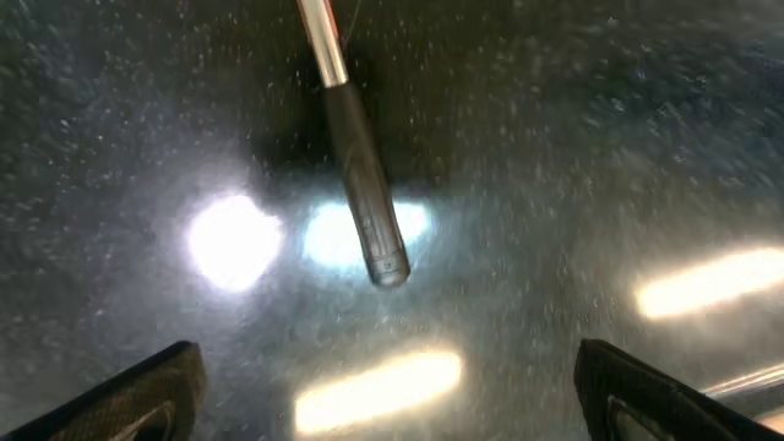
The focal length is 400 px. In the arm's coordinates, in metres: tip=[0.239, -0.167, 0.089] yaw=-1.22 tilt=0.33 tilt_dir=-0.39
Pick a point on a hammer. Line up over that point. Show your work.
Hammer: at (357, 161)
Where the gripper would land: (365, 226)
Offset right in the image: about -0.002 m
Offset up in the image: about 0.032 m
Image right, in the arm's axes = (cos(yaw), sin(yaw)) = (cos(-1.22), sin(-1.22)) = (0.344, -0.939)
Image up, in the arm's axes = (-sin(yaw), cos(yaw)) = (0.939, 0.344)
Move = offset right * image right + offset up * image up = -0.002 * (0.344, -0.939) + 0.032 * (0.939, 0.344) = (0.029, 0.013) m
Goal = tip + move = (0.239, -0.167) + (0.029, 0.013) = (0.268, -0.154) m
Distance to move = sqrt(0.029^2 + 0.013^2) = 0.032 m
Lined up before the move (within 0.02 m)? 0.032 >= 0.02, so no
